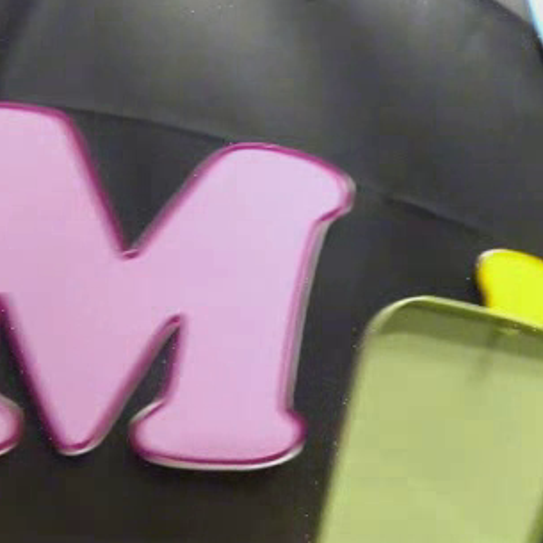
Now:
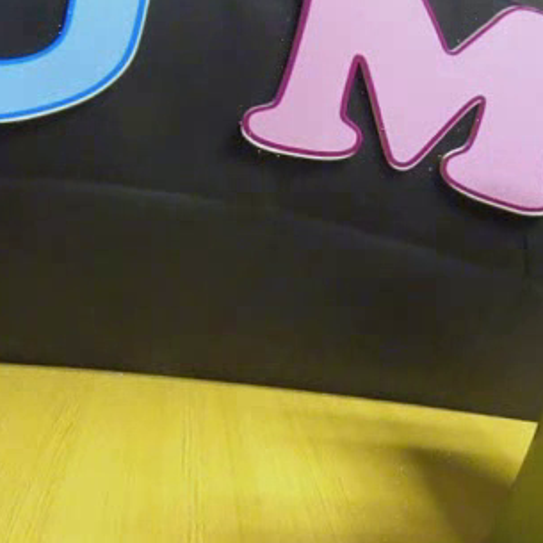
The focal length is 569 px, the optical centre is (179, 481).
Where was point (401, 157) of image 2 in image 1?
[76, 436]
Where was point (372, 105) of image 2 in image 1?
[26, 368]
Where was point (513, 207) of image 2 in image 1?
[241, 463]
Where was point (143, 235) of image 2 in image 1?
out of view
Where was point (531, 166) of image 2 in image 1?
[260, 399]
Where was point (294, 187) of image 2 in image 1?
out of view
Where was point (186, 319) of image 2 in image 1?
out of view
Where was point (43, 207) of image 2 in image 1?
out of view
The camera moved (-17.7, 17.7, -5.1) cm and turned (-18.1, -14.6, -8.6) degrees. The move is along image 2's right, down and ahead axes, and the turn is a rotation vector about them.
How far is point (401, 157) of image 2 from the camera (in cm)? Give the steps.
Same point in image 1: (76, 436)
Lens distortion: too large to triangulate
Depth by eye ≈ 44.5 cm
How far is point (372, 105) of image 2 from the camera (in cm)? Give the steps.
Same point in image 1: (26, 368)
Lens distortion: too large to triangulate
Depth by eye ≈ 41.0 cm
